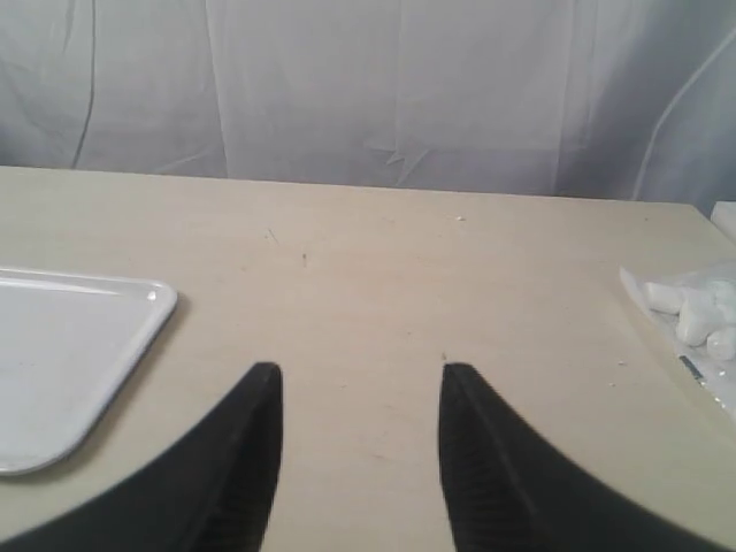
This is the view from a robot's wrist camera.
Please tell me whether point (566, 263) or point (225, 506) is farther from the camera.
Answer:
point (566, 263)
Please tell me whether point (317, 61) or point (354, 227) is farther from the camera.
Answer:
point (317, 61)
Please tell me whether point (510, 489) or point (299, 158) is farther from the camera.
Answer:
point (299, 158)
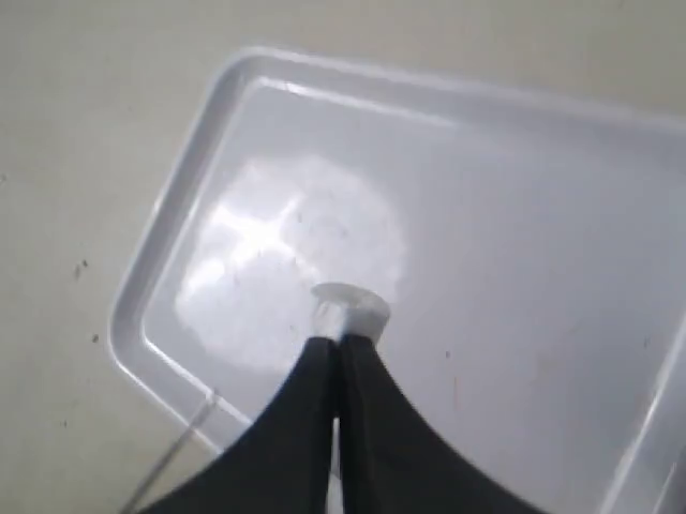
Please tell me whether point (394, 469) or point (239, 43) is farther from the camera.
Answer:
point (239, 43)
Please tell me whether point (552, 85) or point (58, 366) is farther from the camera.
Answer:
point (58, 366)
Please tell me whether point (252, 258) or point (577, 43) is farther from the camera.
Answer:
point (252, 258)
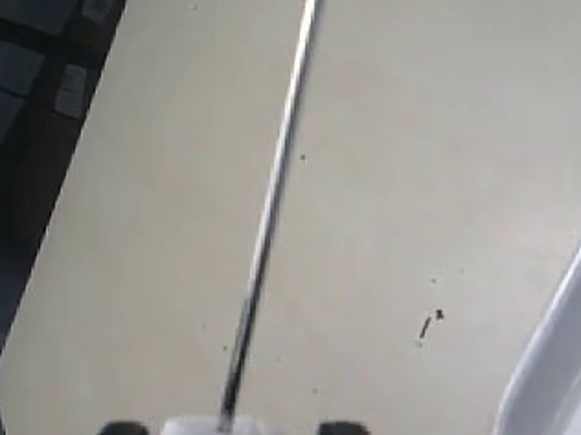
Please tell me whether point (368, 294) or point (193, 402) is farther from the camera.
Answer:
point (193, 402)
Please tell me whether point (140, 197) or point (495, 202) is farther from the camera.
Answer:
point (140, 197)
Please tell me whether point (190, 235) or point (2, 261) is farther from the camera.
Answer:
point (2, 261)
